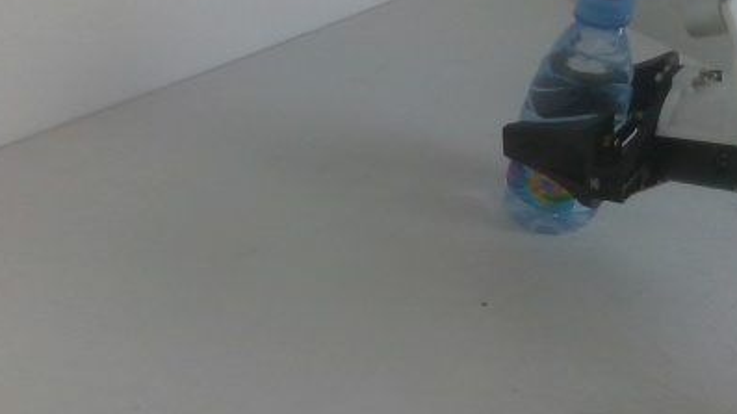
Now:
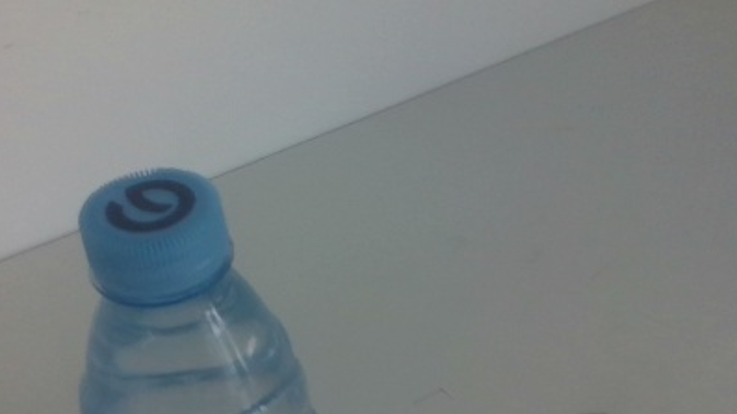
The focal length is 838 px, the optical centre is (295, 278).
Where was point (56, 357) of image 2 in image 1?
[2, 240]
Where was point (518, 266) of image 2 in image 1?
[315, 178]
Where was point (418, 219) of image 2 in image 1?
[252, 146]
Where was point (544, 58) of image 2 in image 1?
[355, 22]
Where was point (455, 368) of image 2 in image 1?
[267, 243]
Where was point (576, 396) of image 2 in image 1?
[338, 258]
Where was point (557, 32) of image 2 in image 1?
[365, 2]
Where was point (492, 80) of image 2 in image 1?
[315, 40]
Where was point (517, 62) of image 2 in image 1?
[334, 25]
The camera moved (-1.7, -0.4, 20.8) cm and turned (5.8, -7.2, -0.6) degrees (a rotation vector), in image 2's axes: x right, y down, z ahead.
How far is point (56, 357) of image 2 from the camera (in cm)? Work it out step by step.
Same point in image 1: (2, 240)
Lens distortion: small
Without the rotation = (2, 240) rotated by (-5.8, 7.2, 0.6) degrees = (116, 322)
Shift in x = 116 − 56 = 60 px
Pixels from centre = 116 − 295 = -179 px
Depth = (focal length × move right − pixels from centre × move ahead) / shift = (838 × (-1.7) − (-179) × 20.8) / 60 = (-1424.6 − (-3723.2)) / 60 = 2298.6 / 60 = 38.3 cm
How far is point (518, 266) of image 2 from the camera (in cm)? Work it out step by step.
Same point in image 1: (315, 178)
Lens distortion: small
Without the rotation = (315, 178) rotated by (-5.8, 7.2, 0.6) degrees = (421, 264)
Shift in x = 421 − 518 = -97 px
Pixels from centre = 421 − 295 = 126 px
Depth = (focal length × move right − pixels from centre × move ahead) / shift = (838 × (-1.7) − 126 × 20.8) / (-97) = (-1424.6 − 2620.8) / (-97) = -4045.4 / (-97) = 41.7 cm
